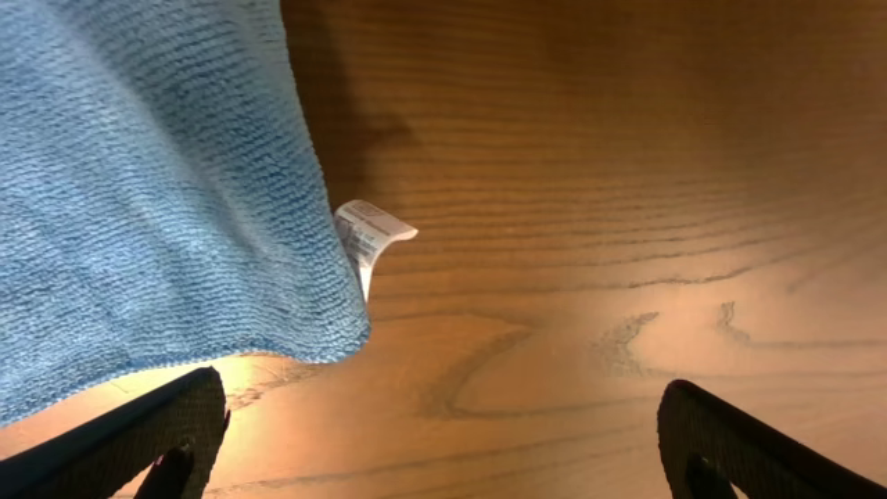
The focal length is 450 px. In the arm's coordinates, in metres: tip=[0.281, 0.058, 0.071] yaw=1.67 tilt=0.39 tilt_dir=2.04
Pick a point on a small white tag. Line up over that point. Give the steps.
Small white tag: pixel (370, 229)
Spot straight below the gripper: (360, 278)
Gap right in the image: about -0.001 m
Gap up in the image: about 0.026 m
Image right, in the arm's axes = (cos(yaw), sin(yaw)) = (cos(1.67), sin(1.67)) = (-0.099, 0.995)
Image up, in the arm's axes = (-sin(yaw), cos(yaw)) = (-0.995, -0.099)
Move = gap right * image right + gap up * image up = -0.001 * (-0.099, 0.995) + 0.026 * (-0.995, -0.099) = (-0.026, -0.004) m
New position = tip + move = (0.281, 0.058) + (-0.026, -0.004) = (0.255, 0.054) m
Length of the move = sqrt((-0.026)^2 + (-0.004)^2) = 0.026 m
Already lined up (within 0.02 m)? 0.026 >= 0.02, so no
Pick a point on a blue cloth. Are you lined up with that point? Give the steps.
Blue cloth: pixel (173, 264)
Spot straight below the gripper: (360, 278)
Gap right in the image: about -0.060 m
Gap up in the image: about 0.015 m
Image right, in the arm's axes = (cos(yaw), sin(yaw)) = (cos(1.67), sin(1.67)) = (-0.099, 0.995)
Image up, in the arm's axes = (-sin(yaw), cos(yaw)) = (-0.995, -0.099)
Move = gap right * image right + gap up * image up = -0.060 * (-0.099, 0.995) + 0.015 * (-0.995, -0.099) = (-0.009, -0.061) m
New position = tip + move = (0.281, 0.058) + (-0.009, -0.061) = (0.272, -0.003) m
Length of the move = sqrt((-0.009)^2 + (-0.061)^2) = 0.062 m
Lined up (within 0.02 m)? 0.062 >= 0.02, so no
